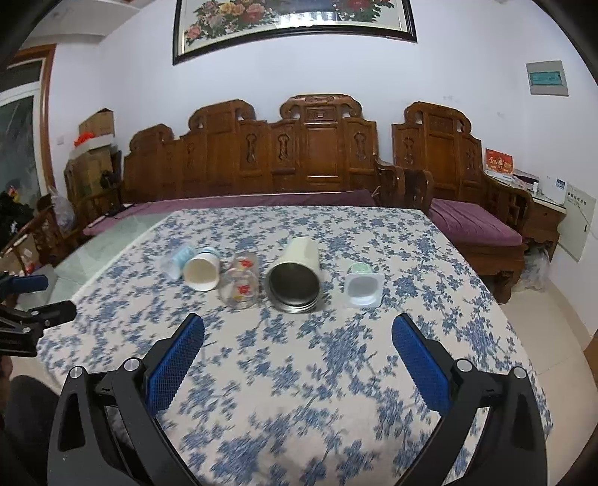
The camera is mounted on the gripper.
Query: Is it the point at x=205, y=159 or the point at x=269, y=73 that's farther from the camera?
Result: point at x=205, y=159
Query: Q: distance between the point at x=269, y=73 and the point at x=208, y=292 (metres)? Digits only.
Result: 1.50
Query: is the point at x=197, y=68 behind the point at x=184, y=365 depth-wise
Reply YES or NO.
Result: YES
Query: Please report the distance between the lens and the point at x=208, y=292. Measure in metres. Digits only.
Result: 0.42
